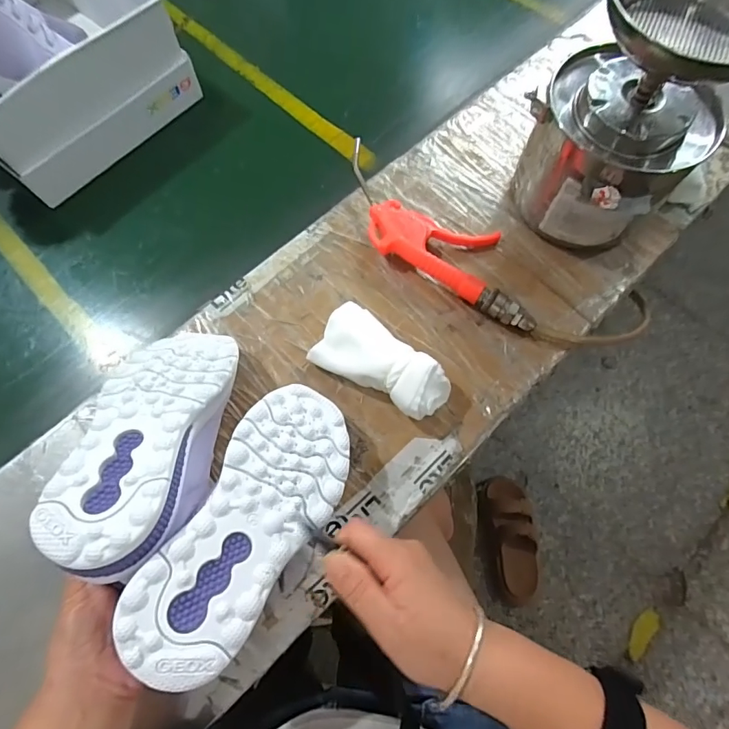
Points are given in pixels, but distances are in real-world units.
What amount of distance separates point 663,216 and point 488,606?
0.88 meters

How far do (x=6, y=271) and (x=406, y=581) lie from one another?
510mm

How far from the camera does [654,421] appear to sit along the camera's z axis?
1.16 metres

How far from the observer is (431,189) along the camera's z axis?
1.584ft

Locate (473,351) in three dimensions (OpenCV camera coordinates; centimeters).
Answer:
(10.0, -1.2, 42.1)

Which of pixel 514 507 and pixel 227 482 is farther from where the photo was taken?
pixel 514 507

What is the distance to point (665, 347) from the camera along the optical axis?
1244 millimetres

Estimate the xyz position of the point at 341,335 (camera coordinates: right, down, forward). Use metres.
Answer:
(-0.020, -0.025, 0.388)

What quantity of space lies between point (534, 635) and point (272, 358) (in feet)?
3.08

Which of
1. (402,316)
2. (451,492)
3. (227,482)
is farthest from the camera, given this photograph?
(451,492)

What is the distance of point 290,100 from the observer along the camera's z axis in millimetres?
574

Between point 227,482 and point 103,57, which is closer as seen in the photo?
point 227,482

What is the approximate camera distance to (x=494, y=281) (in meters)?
0.44

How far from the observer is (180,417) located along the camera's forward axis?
318 millimetres

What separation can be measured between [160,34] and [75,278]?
0.28 m

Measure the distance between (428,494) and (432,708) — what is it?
0.521 ft

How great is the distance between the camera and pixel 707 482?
1.12 meters

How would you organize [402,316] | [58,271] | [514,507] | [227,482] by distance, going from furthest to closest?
[514,507], [58,271], [402,316], [227,482]

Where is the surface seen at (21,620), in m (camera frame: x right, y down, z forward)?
(-0.287, 0.215, 0.384)

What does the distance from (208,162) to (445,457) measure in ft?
1.41

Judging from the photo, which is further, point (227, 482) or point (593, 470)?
point (593, 470)

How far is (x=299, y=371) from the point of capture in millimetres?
410

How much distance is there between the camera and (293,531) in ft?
0.99
